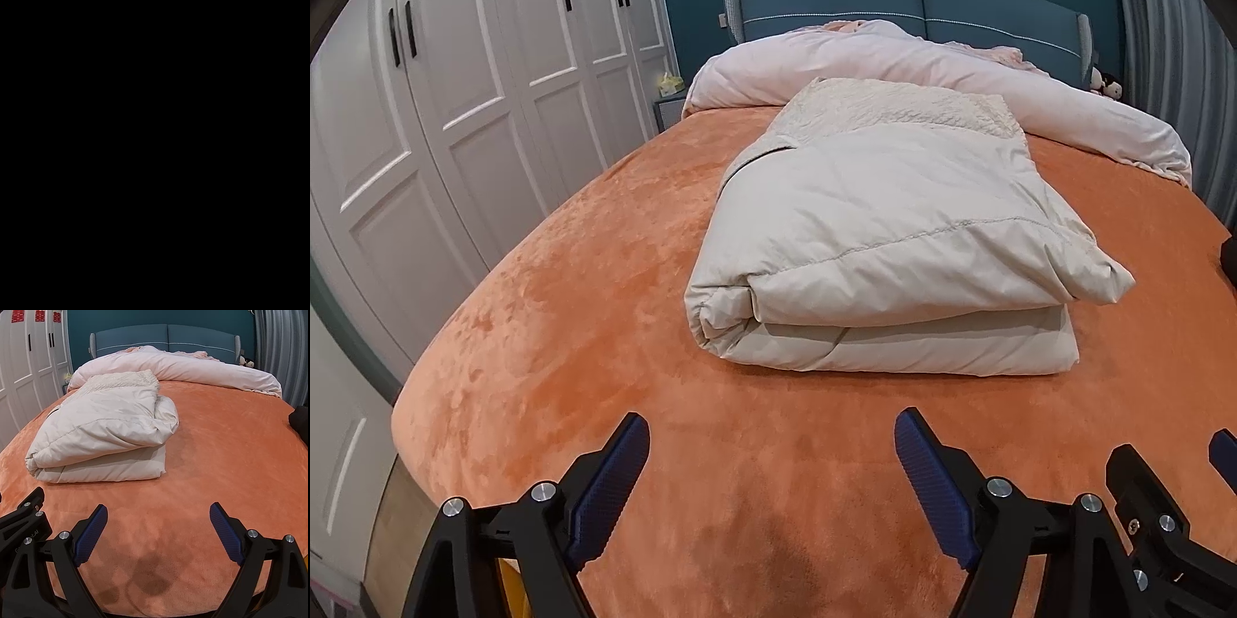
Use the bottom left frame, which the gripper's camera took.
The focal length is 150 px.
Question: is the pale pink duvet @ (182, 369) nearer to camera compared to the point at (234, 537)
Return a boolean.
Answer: false

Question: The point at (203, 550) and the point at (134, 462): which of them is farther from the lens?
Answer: the point at (134, 462)

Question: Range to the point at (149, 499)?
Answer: approximately 200 millimeters

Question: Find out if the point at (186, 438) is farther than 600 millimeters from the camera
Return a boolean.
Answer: false

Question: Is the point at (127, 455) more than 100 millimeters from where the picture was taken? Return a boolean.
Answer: true

